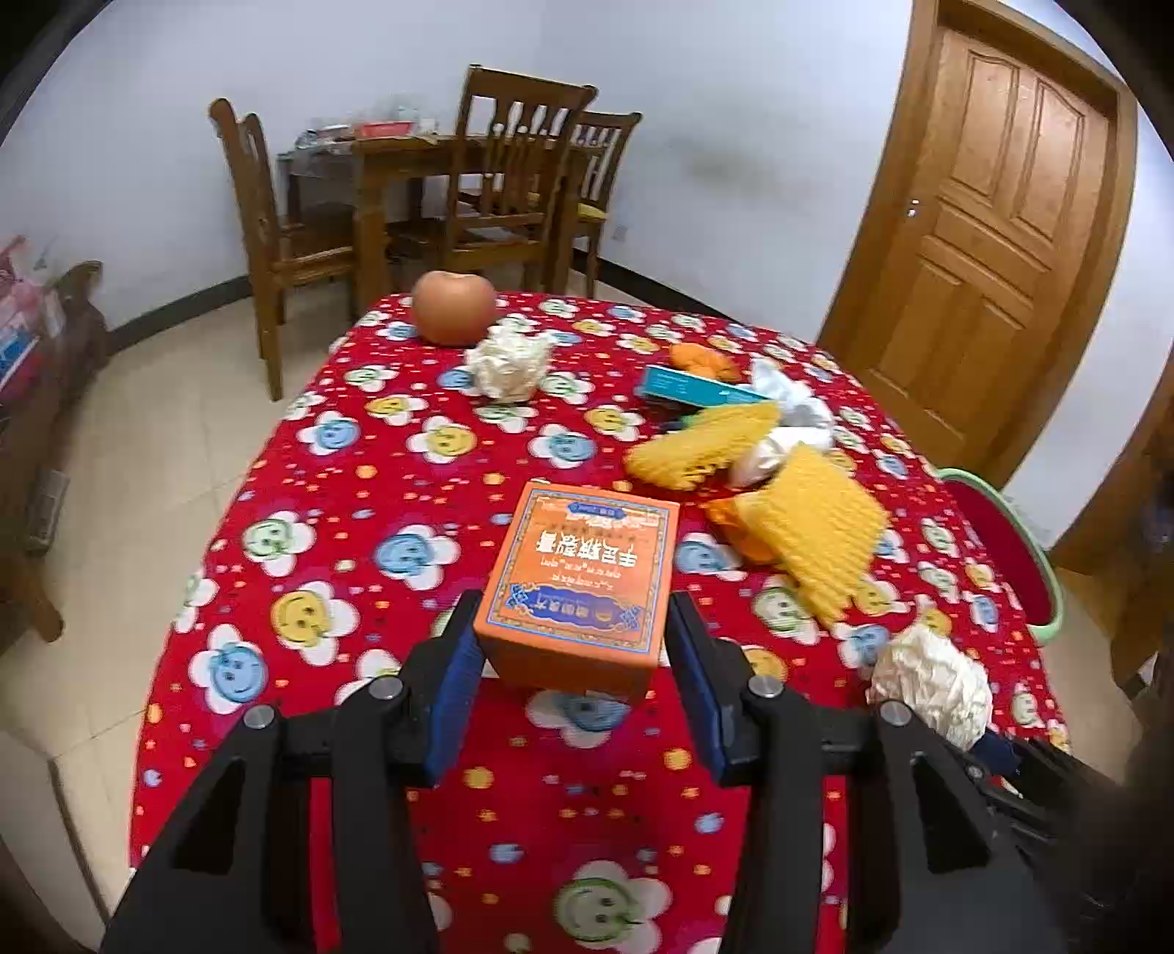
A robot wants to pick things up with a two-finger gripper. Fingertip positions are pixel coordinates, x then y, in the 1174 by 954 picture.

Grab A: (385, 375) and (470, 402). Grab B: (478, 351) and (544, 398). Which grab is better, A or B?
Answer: B

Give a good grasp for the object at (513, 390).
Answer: [[451, 376], [564, 382]]

